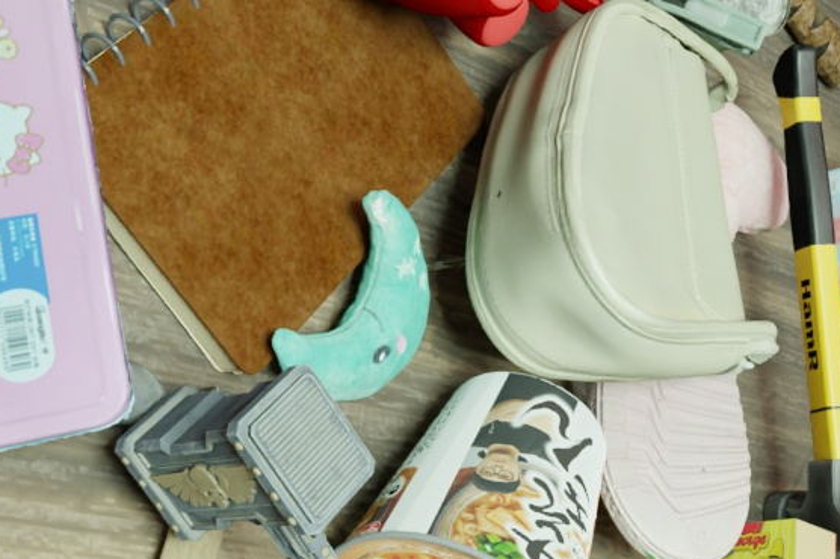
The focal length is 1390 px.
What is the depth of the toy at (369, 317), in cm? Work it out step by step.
Edges: (398, 199), (283, 370)
True size ≈ 10.2 cm
Size in the image = √((398 − 283)² + (370 − 199)²) = 206 px
Depth = focal length × true size ÷ size in the image = 1390 × 10.2 ÷ 206 = 68.8 cm
